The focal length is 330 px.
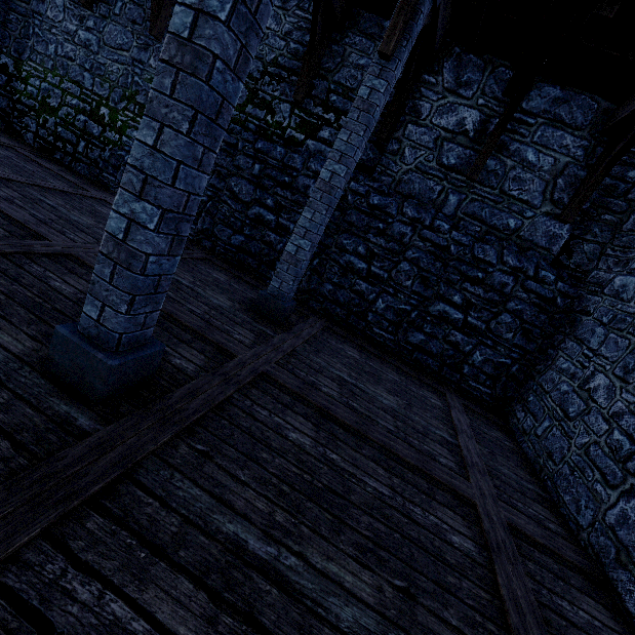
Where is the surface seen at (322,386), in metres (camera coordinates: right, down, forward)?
(0.07, 0.88, 4.24)

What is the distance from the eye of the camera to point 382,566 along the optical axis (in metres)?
2.23

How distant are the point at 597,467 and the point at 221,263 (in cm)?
715

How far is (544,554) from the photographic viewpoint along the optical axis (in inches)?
125

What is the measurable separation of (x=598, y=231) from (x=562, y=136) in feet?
6.25

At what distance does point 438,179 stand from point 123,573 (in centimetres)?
744

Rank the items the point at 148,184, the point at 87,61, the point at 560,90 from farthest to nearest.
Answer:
the point at 87,61, the point at 560,90, the point at 148,184

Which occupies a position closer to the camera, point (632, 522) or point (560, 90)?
point (632, 522)

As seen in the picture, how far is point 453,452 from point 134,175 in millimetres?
4505

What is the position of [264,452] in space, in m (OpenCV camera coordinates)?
(-0.43, 1.10, 2.69)

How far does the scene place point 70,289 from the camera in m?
3.57

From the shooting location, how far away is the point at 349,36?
6.90 meters

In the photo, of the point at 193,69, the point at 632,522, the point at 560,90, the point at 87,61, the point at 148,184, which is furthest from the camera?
the point at 87,61

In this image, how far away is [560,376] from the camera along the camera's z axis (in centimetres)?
560

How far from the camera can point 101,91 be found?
869 cm

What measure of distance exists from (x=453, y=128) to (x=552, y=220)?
2.65 meters

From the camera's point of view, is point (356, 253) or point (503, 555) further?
point (356, 253)

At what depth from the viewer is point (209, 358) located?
3626mm

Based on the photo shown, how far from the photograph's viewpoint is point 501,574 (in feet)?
8.58

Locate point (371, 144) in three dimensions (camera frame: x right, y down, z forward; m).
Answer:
(1.18, -3.78, 7.10)

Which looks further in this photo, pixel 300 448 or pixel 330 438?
pixel 330 438

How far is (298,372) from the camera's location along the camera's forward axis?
426cm

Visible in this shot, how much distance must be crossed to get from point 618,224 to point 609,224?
0.38 ft
